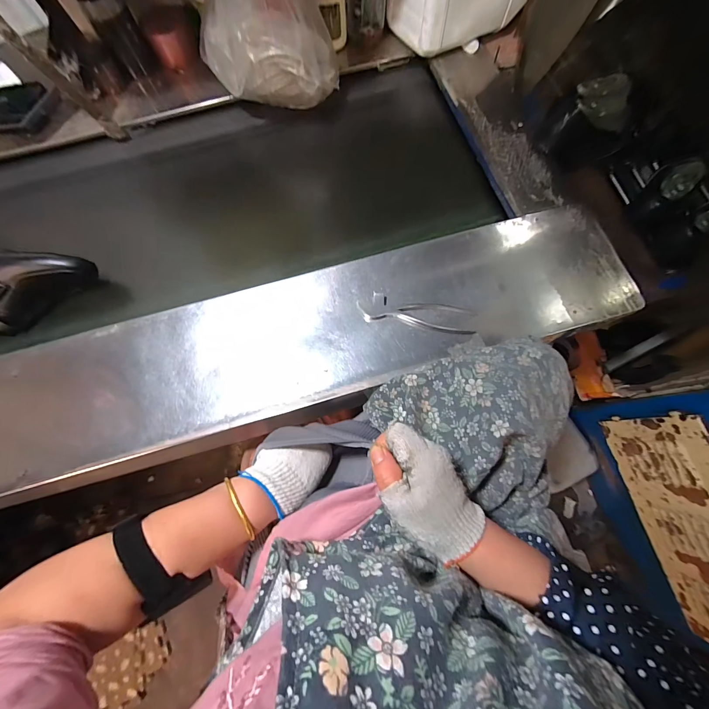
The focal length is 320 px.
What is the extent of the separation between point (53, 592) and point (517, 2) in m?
1.193

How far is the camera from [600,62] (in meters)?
0.875

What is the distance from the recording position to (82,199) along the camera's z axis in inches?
28.41

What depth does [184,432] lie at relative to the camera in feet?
1.634

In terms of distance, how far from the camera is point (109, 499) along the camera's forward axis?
1.216 meters

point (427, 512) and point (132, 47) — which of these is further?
point (132, 47)

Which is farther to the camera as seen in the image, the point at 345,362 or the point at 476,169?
the point at 476,169

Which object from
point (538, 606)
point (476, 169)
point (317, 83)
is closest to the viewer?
point (538, 606)

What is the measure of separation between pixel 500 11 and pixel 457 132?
277 mm

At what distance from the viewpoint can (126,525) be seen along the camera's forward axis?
29.2cm

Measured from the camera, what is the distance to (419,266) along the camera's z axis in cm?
56.9

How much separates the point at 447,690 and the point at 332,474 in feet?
0.876

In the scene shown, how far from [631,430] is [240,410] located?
3.376 feet

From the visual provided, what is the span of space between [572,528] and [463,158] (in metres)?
1.323

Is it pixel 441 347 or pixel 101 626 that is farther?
pixel 441 347

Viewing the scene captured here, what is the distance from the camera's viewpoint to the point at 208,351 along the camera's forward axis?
0.534 meters

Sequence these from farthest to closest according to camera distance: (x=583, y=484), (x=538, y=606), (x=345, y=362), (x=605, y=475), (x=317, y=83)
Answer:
(x=583, y=484), (x=605, y=475), (x=317, y=83), (x=345, y=362), (x=538, y=606)

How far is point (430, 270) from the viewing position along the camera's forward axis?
0.569 metres

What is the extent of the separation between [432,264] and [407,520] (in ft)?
1.406

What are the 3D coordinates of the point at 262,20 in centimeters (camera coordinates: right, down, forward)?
(-14.7, -53.0, 51.6)

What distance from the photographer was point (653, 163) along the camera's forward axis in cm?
76.2

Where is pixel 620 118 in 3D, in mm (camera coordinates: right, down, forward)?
(500, -443, 610)

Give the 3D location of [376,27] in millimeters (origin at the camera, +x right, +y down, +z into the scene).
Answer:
(51, -737, 731)
